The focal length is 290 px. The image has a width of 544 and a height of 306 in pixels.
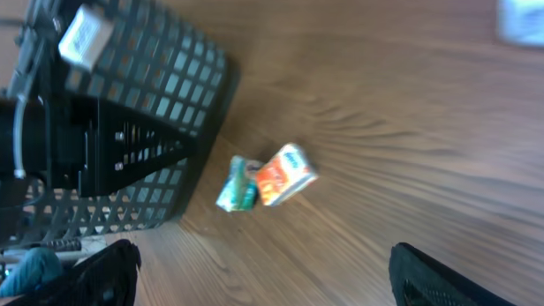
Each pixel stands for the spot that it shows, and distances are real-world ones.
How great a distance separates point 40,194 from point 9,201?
30 mm

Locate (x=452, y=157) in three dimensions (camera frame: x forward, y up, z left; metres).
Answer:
(0.265, -0.004, -0.168)

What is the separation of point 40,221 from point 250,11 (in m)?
0.46

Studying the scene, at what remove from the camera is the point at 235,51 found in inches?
20.99

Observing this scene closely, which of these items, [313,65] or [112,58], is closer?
[112,58]

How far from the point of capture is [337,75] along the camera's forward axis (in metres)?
0.37

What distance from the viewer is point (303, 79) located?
40.6cm

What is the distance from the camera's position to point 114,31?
33.2 cm

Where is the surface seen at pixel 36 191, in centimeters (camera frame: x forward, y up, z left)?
(33.6, -4.6, 28.0)

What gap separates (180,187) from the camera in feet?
1.63

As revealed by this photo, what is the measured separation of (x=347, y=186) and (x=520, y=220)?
15.1 centimetres

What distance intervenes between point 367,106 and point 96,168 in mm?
277

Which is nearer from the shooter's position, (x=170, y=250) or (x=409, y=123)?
(x=409, y=123)

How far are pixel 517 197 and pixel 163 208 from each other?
1.530ft

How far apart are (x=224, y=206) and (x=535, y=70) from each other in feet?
1.15

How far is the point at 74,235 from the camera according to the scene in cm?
40.1

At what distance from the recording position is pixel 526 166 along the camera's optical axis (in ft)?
0.75

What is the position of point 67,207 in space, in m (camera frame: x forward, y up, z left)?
(0.377, -0.073, 0.272)

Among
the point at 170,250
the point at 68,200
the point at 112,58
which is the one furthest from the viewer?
the point at 170,250

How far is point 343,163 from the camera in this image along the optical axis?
33.9 centimetres

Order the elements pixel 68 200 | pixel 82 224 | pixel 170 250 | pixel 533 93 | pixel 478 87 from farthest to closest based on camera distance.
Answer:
pixel 170 250
pixel 82 224
pixel 68 200
pixel 478 87
pixel 533 93

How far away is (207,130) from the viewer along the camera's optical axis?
0.49 meters

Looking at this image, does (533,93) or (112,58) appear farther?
(112,58)
